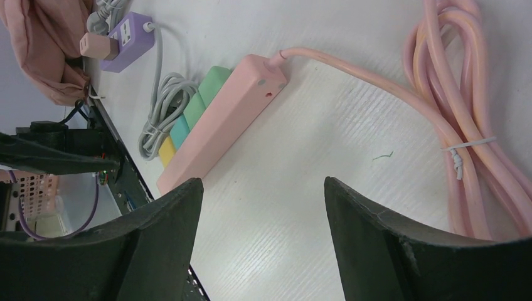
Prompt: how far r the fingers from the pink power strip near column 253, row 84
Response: Something like 4.5 in.

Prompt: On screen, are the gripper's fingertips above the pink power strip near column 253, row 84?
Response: No.

